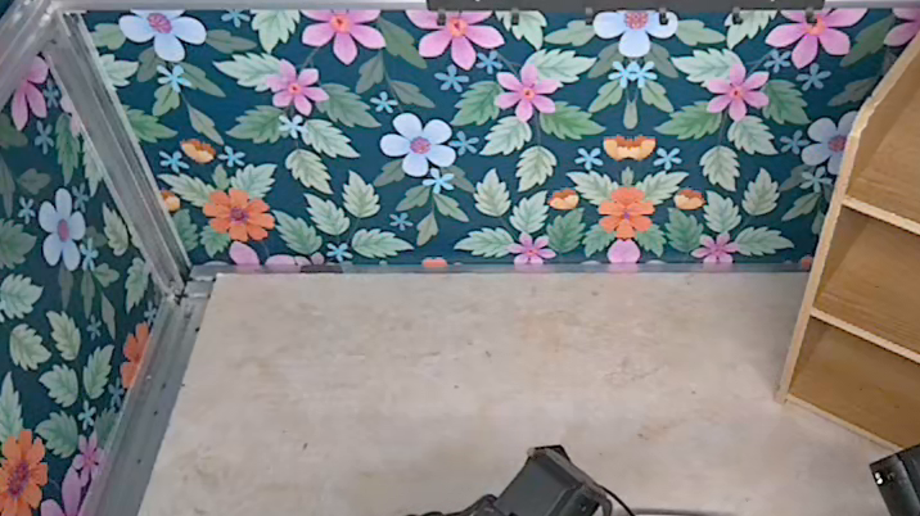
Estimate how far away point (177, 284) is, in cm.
125.0
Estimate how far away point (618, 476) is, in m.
1.034
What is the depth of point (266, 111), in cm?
107.6
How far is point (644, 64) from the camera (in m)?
1.040
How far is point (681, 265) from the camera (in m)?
1.261
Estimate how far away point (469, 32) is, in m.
1.011
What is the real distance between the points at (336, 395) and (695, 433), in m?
0.422
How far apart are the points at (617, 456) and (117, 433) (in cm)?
60.1
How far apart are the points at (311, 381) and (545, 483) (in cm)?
56.6
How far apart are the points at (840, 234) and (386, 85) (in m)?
0.529
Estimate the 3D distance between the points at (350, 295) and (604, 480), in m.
0.425
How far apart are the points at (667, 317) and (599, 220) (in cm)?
15.4
